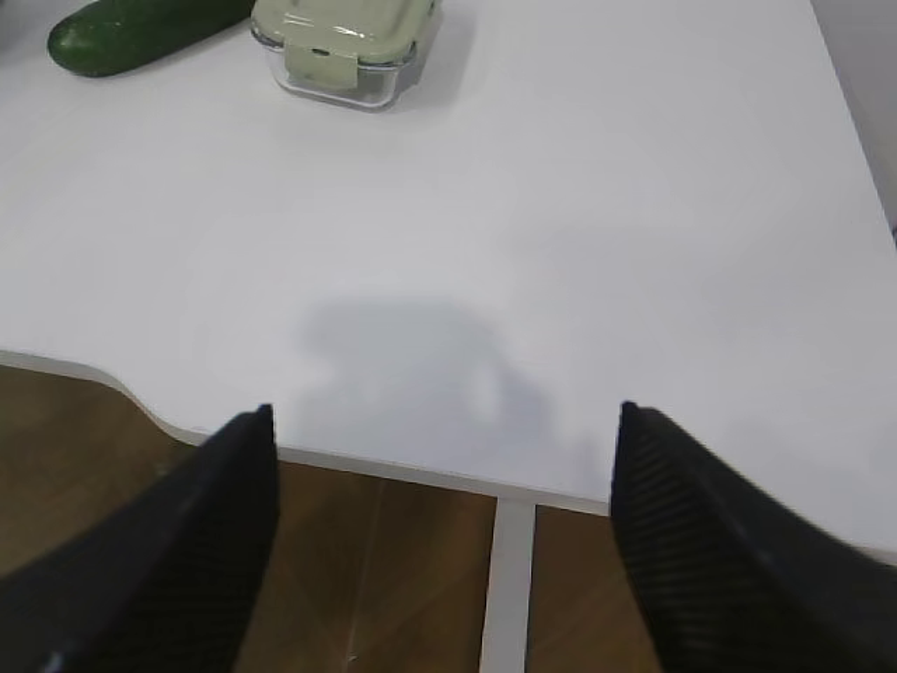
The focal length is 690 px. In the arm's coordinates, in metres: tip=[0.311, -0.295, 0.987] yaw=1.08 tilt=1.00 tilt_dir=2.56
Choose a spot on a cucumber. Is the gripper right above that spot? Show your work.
Cucumber: pixel (133, 31)
Going straight down, the gripper lands at: (370, 628)
Error right in the image ≈ -0.166 m
Error up in the image ≈ 0.342 m
Image right, in the arm's axes = (cos(yaw), sin(yaw)) = (cos(1.08), sin(1.08)) = (0.471, 0.882)
Image up, in the arm's axes = (-sin(yaw), cos(yaw)) = (-0.882, 0.471)
Move = error right · image right + error up · image up = -0.166 · (0.471, 0.882) + 0.342 · (-0.882, 0.471) = (-0.380, 0.015) m
Goal = tip + move = (0.311, -0.295) + (-0.380, 0.015) = (-0.069, -0.280) m
Length of the move = √((-0.380)² + 0.015²) = 0.380 m
Lined up (within 0.02 m)? 0.380 ≥ 0.02, so no
